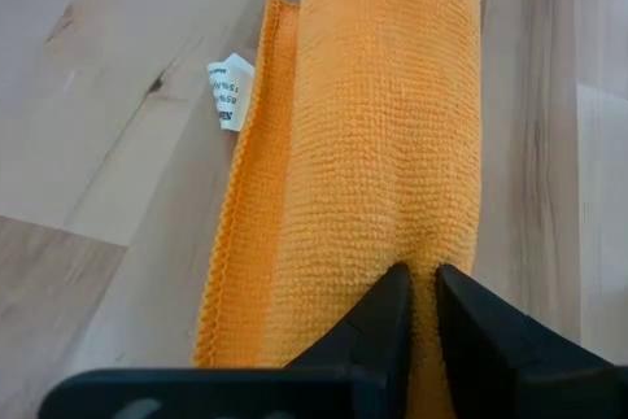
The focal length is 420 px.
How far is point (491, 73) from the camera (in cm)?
13.6
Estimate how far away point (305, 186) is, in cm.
10.6
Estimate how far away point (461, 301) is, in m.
0.08
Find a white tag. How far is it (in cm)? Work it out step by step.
Location: (226, 91)
Opposite edges: (214, 97), (251, 89)
Span in pixels = sqrt((251 - 214)^2 + (97 - 89)^2) = 38 px
True span: about 1.0 cm
Distance = focal length * true span / span in pixels = 420 * 1.0 / 38 = 11.1 cm
